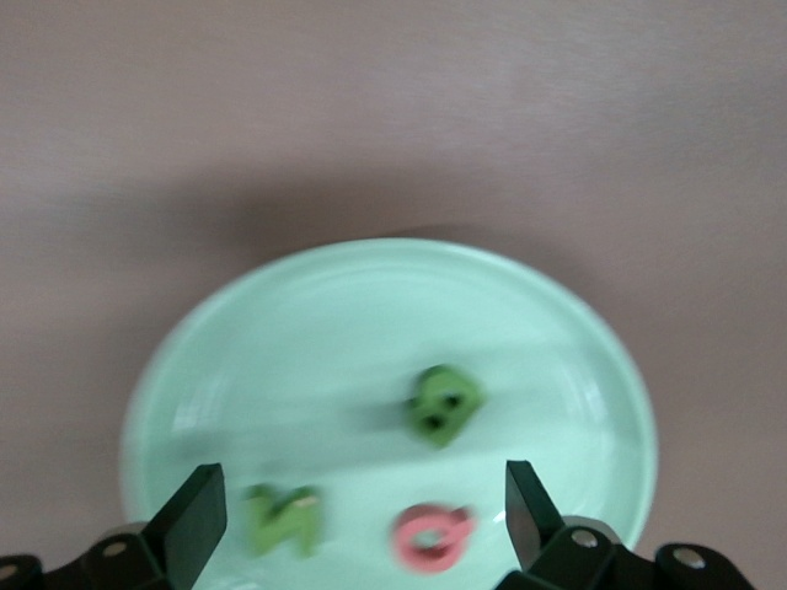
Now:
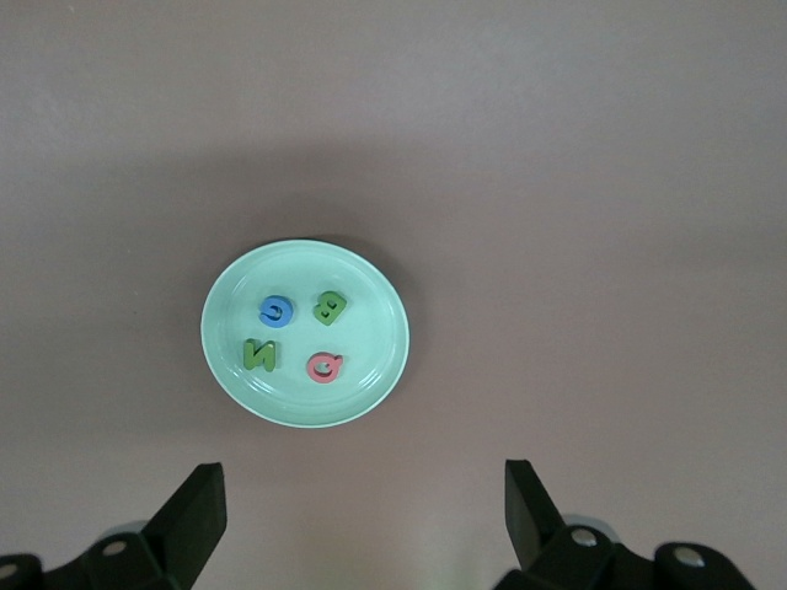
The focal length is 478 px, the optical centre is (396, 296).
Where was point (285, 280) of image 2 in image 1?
[335, 347]
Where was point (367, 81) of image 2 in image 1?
out of view
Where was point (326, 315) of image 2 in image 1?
[438, 423]
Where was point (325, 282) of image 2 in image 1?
[428, 344]
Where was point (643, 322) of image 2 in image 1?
out of view
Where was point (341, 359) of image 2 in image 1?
[472, 517]
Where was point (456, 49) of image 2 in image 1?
out of view
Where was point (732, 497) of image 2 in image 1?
out of view
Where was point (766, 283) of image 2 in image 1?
out of view
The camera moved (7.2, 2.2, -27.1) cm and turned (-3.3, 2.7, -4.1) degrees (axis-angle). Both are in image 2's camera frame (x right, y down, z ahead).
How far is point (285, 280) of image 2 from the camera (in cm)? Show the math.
In image 1: (335, 347)
Lens distortion: small
With the camera's turn undone = (335, 347) rotated by (3.3, -2.7, 4.1) degrees = (310, 314)
Disparity in y = 314 − 280 = 34 px
Pixels from centre = 314 − 296 = 18 px
Depth = (focal length × move down − pixels from centre × move ahead) / disparity = (478 × 2.2 − 18 × (-27.1)) / 34 = (1051.6 − (-487.8)) / 34 = 1539.4 / 34 = 45.3 cm
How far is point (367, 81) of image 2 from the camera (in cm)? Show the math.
In image 1: out of view, so can't triangulate
Estimated depth ≈ 40.2 cm
